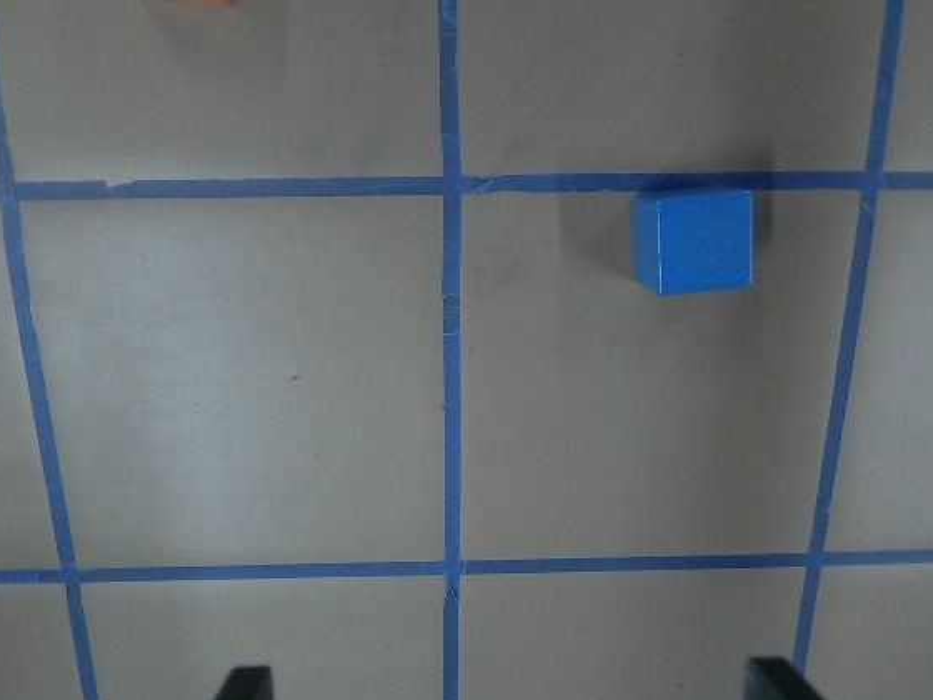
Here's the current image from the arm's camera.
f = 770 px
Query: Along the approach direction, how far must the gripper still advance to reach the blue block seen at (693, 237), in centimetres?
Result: Close to 24.6 centimetres.
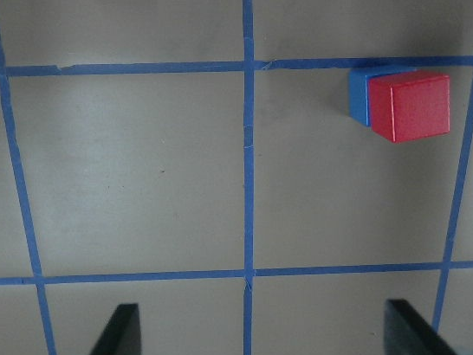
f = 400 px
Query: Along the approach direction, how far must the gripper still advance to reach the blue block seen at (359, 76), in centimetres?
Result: Close to 23.1 centimetres.
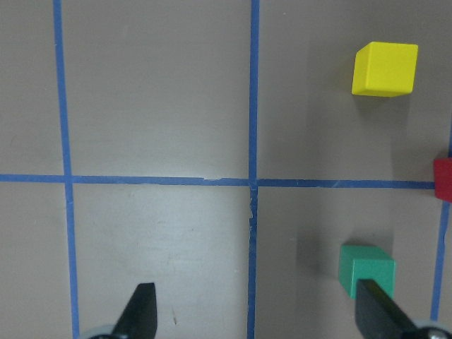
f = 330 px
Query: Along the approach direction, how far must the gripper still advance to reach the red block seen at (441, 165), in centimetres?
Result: Close to 23.4 centimetres.
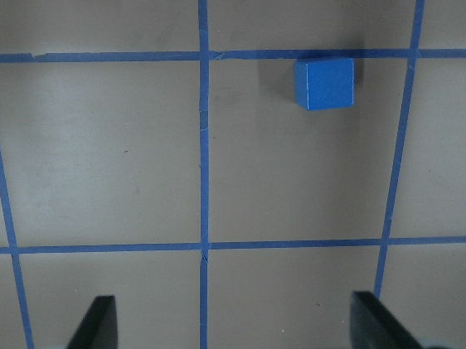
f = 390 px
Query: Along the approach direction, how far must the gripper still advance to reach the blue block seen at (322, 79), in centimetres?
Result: Close to 24.6 centimetres.
